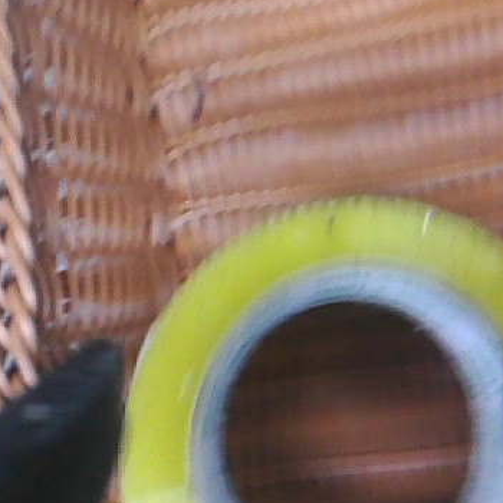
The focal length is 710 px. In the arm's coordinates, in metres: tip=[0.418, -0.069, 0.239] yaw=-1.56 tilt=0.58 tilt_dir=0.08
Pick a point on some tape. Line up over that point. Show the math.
Tape: at (324, 240)
Spot straight below the gripper: (312, 400)
Offset right in the image ≈ 0.002 m
Offset up in the image ≈ 0.041 m
Image right, in the arm's axes = (cos(yaw), sin(yaw)) = (cos(-1.56), sin(-1.56)) = (0.011, -1.000)
Image up, in the arm's axes = (-sin(yaw), cos(yaw)) = (1.000, 0.011)
Move = offset right × image right + offset up × image up = 0.002 × (0.011, -1.000) + 0.041 × (1.000, 0.011) = (0.041, -0.002) m
New position = tip + move = (0.418, -0.069) + (0.041, -0.002) = (0.459, -0.071) m
Distance to move = √(0.041² + (-0.002)²) = 0.041 m
Lined up before moving (within 0.02 m)? 0.041 ≥ 0.02, so no
